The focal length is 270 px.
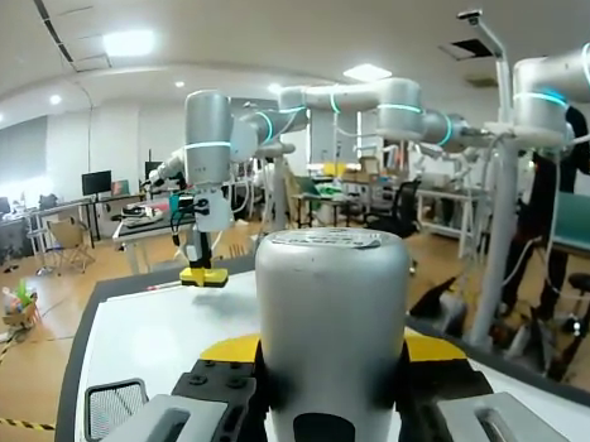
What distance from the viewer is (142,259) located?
2605 millimetres

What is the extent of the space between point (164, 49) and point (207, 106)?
3313 millimetres

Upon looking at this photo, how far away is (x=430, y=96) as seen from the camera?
453.6cm

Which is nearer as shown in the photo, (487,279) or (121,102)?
(487,279)

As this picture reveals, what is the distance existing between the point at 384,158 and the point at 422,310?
15.271ft

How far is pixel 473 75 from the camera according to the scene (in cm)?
304.3

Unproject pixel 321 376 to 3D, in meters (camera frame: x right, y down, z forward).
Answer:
(0.006, 0.046, 0.069)

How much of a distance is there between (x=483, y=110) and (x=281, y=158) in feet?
13.048

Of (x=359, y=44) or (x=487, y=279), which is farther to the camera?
(x=359, y=44)

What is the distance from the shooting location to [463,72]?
3.049 metres

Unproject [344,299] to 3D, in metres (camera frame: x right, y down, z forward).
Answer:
(0.013, 0.021, 0.067)

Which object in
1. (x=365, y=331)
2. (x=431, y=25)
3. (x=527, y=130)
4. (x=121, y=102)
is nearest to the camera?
(x=365, y=331)

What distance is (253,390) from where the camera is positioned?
0.067m

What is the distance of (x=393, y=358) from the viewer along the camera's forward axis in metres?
0.073

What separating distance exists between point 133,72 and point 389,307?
423.5cm

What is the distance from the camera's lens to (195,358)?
1.267 feet

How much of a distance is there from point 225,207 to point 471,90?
5.179 metres

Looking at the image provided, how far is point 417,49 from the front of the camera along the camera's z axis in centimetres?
268.4

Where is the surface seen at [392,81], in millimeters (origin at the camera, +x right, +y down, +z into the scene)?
(255, -389, 631)

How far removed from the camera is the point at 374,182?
14.059 ft

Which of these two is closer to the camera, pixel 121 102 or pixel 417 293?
pixel 417 293

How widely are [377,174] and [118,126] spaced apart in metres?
4.707

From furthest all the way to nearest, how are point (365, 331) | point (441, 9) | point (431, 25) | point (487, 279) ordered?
point (431, 25)
point (441, 9)
point (487, 279)
point (365, 331)
